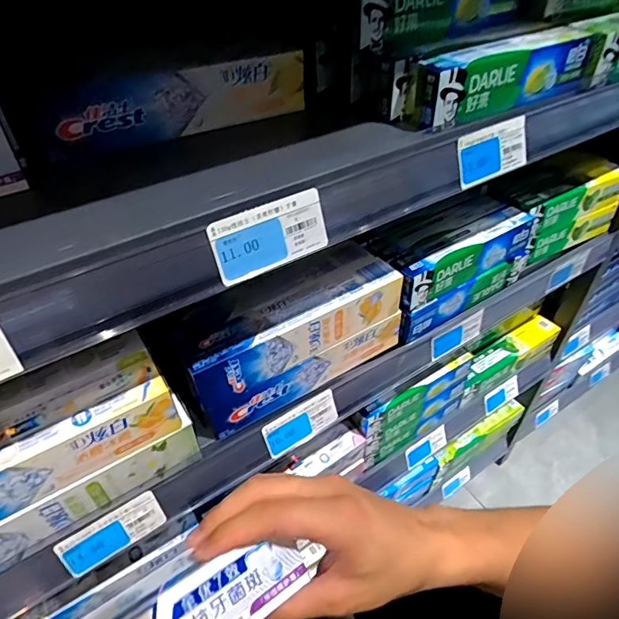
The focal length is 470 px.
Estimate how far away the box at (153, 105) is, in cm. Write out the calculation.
Endpoints: (38, 129), (303, 70)
Physical size ≈ 21.7 cm
Size in the image = sqrt((303 - 38)^2 + (129 - 70)^2) = 271 px
Distance from the camera = focal length * physical size / size in the image = 470 * 21.7 / 271 = 37.6 cm
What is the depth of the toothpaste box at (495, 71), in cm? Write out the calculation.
Endpoints: (418, 98), (588, 54)
Physical size ≈ 14.9 cm
Size in the image = sqrt((588 - 418)^2 + (98 - 54)^2) = 176 px
Distance from the camera = focal length * physical size / size in the image = 470 * 14.9 / 176 = 39.8 cm
